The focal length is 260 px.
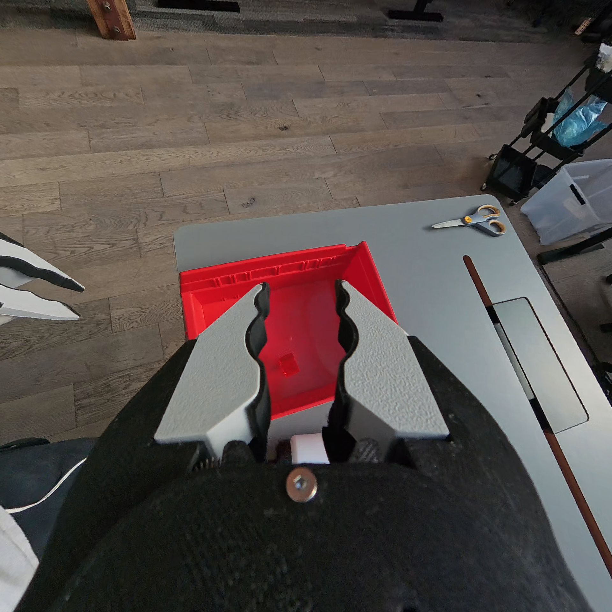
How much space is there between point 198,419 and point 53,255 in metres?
1.557

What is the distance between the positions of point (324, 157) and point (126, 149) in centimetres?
110.8

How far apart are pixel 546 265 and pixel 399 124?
136.6cm

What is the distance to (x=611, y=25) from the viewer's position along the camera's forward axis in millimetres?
3012

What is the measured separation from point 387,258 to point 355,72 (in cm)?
218.6

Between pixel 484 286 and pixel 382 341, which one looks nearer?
pixel 382 341

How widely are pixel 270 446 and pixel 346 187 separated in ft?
5.026

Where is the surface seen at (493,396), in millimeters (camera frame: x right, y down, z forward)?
(345, 167, 473)

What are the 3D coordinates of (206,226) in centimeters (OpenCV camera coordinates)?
(-18.7, -15.0, 48.4)

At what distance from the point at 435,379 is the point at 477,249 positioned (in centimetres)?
62.9

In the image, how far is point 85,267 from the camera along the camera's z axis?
115.1 cm

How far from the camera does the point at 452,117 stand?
6.441 ft

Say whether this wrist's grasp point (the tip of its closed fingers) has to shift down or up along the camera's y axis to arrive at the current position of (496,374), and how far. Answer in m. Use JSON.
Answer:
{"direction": "down", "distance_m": 0.143}

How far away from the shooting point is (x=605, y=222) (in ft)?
4.534

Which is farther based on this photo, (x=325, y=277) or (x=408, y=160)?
(x=408, y=160)

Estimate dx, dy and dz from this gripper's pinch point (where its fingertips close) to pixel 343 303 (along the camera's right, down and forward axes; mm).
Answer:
(19, 12, -36)

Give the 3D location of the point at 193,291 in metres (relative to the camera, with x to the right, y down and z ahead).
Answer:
(-0.169, -0.022, 0.388)

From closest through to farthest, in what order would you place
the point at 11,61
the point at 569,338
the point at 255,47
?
the point at 569,338 < the point at 11,61 < the point at 255,47

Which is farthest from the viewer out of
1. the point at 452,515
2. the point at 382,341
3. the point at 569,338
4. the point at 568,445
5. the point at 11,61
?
the point at 11,61

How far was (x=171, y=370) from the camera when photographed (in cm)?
8.0

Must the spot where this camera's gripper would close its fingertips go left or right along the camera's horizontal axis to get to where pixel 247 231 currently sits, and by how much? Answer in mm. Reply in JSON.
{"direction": "left", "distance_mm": 112}

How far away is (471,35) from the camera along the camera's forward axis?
2427mm

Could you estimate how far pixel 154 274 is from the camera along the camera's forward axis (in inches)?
46.98

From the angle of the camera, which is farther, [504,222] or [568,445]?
[504,222]

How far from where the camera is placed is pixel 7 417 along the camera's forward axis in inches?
36.81

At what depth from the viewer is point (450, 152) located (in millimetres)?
1831

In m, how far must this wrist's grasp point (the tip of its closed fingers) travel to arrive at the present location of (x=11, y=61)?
2.484
